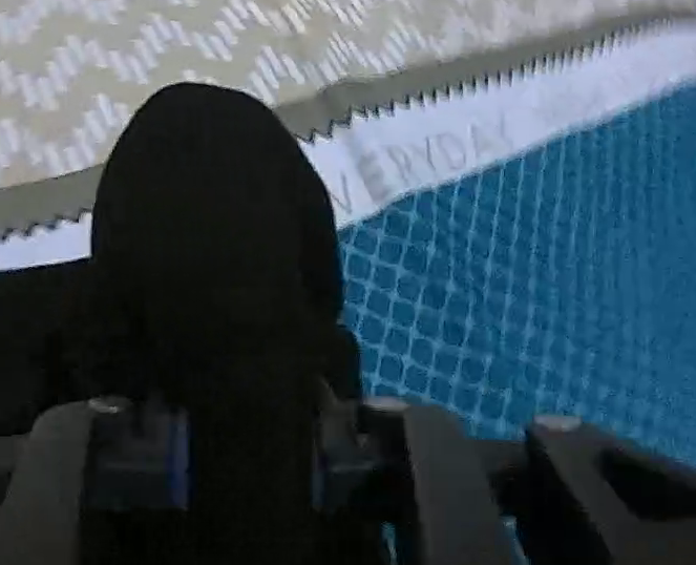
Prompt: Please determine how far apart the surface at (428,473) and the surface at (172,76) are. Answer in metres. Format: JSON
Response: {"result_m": 0.263}

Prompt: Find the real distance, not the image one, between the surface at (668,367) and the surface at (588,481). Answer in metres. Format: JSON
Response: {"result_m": 0.311}

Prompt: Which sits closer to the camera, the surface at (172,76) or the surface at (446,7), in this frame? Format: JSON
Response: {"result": "surface at (172,76)"}

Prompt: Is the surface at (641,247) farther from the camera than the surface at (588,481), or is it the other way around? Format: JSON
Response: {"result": "surface at (641,247)"}

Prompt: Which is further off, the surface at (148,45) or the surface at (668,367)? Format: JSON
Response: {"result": "surface at (668,367)"}

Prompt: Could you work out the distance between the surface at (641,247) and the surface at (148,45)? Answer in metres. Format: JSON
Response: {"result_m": 0.262}

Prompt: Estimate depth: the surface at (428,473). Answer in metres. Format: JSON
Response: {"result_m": 0.085}

